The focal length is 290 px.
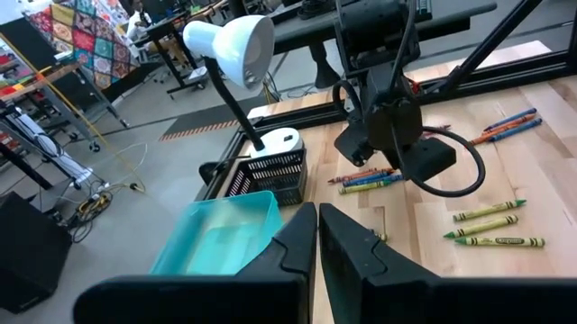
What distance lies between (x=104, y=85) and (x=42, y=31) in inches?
43.40

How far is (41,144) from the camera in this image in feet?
9.349

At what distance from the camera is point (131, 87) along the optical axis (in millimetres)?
5583

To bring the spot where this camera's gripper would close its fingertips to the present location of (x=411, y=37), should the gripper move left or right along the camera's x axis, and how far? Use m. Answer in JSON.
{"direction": "right", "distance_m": 0.117}

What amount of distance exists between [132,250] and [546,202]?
228.6 centimetres

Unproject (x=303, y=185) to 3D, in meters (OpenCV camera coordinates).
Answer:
(0.023, 0.039, 0.543)

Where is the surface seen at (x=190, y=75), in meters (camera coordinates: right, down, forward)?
(-1.529, -1.367, 4.431)

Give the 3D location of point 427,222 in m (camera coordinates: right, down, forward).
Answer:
(0.196, 0.083, 0.417)

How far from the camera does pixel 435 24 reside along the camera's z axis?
0.805m

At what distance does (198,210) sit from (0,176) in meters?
4.793

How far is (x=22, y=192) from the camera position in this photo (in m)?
3.235

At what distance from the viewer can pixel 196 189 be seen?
7.681ft

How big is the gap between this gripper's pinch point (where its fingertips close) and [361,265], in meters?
0.047

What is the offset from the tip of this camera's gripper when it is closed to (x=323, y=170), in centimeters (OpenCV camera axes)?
(5.4, -0.7, 48.0)

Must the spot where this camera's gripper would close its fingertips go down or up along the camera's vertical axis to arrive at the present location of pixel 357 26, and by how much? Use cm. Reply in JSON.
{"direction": "up", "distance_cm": 16.9}

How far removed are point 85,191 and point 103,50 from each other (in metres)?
3.513

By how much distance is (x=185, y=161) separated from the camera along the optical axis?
277.7 cm

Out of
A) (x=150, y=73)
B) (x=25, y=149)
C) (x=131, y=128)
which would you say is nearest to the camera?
(x=25, y=149)

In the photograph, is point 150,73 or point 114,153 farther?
point 150,73

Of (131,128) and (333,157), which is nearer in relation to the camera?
(333,157)

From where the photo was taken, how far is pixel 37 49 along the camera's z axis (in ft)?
12.620

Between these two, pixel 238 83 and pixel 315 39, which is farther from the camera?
pixel 315 39

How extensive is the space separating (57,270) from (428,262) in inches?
103.64

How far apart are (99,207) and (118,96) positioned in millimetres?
3545

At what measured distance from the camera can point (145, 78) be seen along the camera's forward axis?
577.6 cm

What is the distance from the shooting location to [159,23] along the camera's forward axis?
3769mm

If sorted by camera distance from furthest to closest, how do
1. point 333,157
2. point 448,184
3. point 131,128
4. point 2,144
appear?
point 131,128 > point 2,144 > point 333,157 > point 448,184
